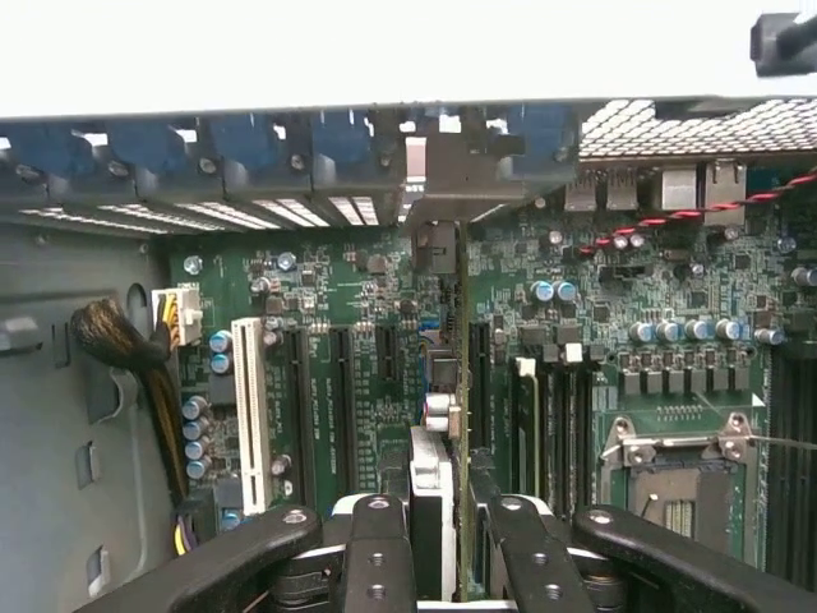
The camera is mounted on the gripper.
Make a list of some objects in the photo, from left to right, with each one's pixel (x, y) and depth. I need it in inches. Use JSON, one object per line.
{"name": "black cable bundle", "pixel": [101, 328], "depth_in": 6.2}
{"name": "green computer motherboard", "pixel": [609, 354], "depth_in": 9.2}

